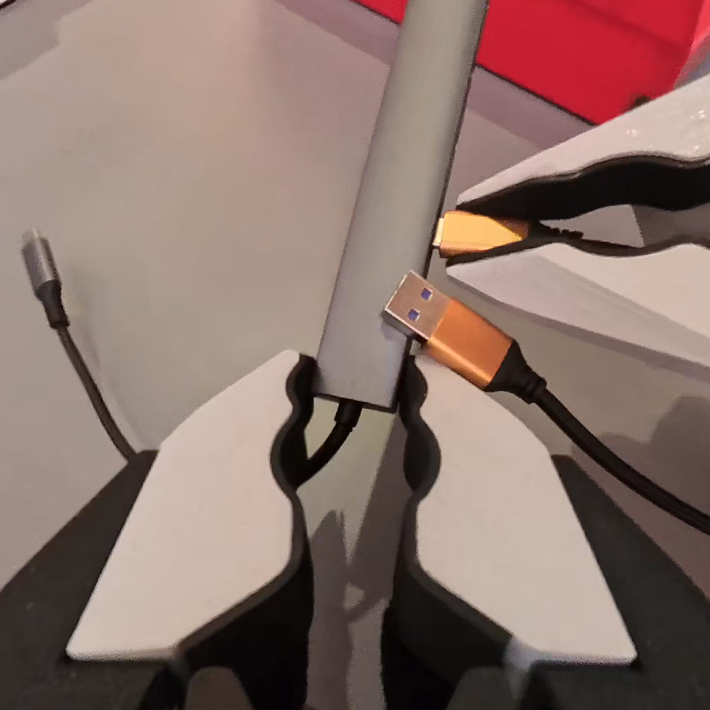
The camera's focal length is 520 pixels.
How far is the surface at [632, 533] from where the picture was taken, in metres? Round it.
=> 0.08 m.
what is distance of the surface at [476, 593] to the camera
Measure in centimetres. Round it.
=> 7 cm.
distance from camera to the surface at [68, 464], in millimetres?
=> 195 mm.
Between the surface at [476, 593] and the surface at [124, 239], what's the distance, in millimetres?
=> 237 mm.
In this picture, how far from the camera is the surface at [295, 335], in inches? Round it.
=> 9 in.
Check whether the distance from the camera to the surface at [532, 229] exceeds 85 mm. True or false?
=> True.
